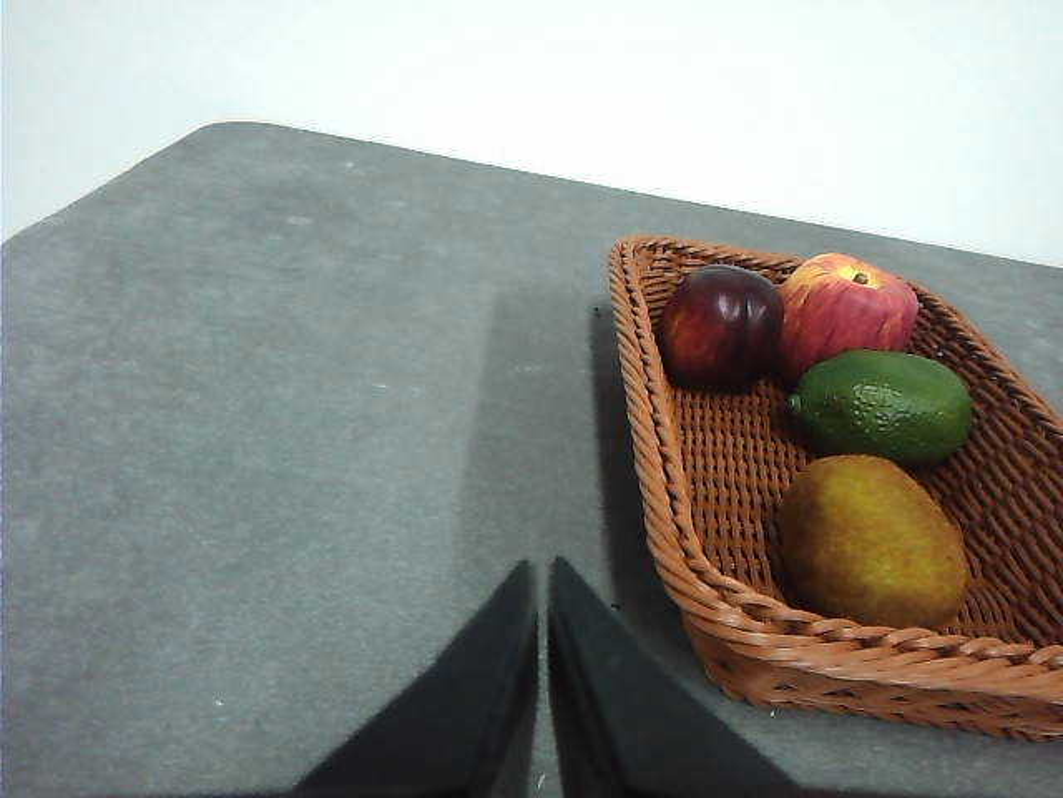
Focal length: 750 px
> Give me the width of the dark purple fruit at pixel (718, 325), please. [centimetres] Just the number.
6.0
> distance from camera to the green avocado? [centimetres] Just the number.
34.0
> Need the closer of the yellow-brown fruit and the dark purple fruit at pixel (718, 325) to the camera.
yellow-brown fruit
